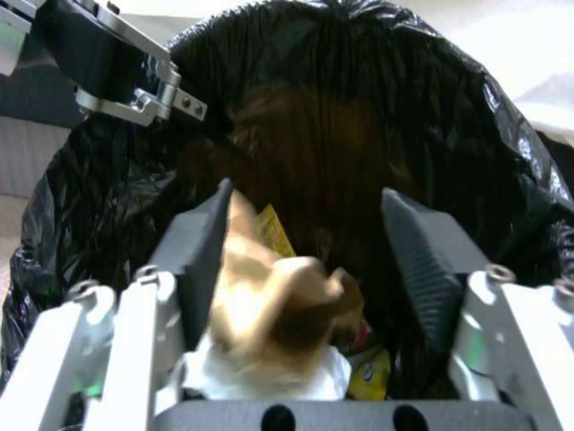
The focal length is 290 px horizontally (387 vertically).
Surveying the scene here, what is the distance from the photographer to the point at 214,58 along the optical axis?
0.622ft

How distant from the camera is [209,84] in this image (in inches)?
7.76

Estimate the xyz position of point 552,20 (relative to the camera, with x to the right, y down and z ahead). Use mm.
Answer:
(441, -244, 480)

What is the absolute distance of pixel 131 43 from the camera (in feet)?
0.511

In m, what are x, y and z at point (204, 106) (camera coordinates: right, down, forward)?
(-0.056, -0.056, 0.196)

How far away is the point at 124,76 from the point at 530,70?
0.615 m

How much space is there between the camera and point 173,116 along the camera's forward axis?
0.626 ft

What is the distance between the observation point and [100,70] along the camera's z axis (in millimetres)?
151

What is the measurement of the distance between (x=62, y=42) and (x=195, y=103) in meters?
0.071

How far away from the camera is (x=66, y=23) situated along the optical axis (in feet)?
0.486

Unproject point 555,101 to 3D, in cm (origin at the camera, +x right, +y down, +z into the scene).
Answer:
(46.4, -14.9, 49.8)

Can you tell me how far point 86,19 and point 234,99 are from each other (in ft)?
0.305

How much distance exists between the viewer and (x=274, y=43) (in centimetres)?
19.4

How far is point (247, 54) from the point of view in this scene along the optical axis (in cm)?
19.7

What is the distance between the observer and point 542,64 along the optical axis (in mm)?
489

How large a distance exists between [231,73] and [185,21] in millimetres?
299
